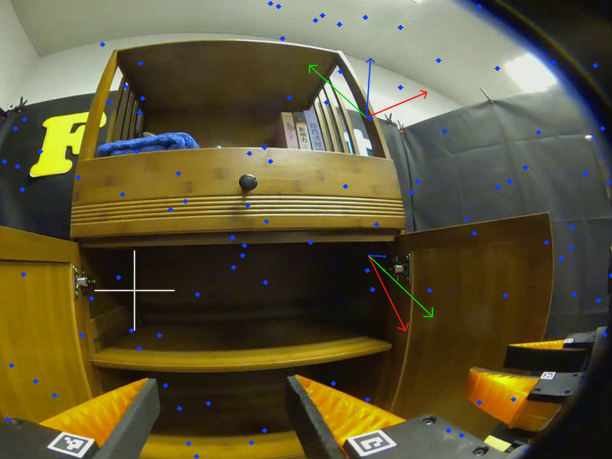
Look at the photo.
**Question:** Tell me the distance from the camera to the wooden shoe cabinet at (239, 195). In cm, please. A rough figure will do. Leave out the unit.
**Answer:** 39

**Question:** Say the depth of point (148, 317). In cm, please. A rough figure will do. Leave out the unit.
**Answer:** 59

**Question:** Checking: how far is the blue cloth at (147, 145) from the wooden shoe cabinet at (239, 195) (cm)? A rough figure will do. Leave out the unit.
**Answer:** 22

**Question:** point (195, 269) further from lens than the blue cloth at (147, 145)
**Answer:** Yes

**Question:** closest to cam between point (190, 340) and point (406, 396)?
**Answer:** point (406, 396)

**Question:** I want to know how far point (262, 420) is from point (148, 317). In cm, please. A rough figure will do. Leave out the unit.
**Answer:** 45

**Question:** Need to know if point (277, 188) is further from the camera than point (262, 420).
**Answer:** No

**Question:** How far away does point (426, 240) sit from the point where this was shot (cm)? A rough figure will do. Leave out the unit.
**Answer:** 40

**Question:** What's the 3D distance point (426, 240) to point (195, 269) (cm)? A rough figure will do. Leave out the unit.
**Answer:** 57

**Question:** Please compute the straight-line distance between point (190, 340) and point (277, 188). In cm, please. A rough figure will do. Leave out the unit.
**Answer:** 37

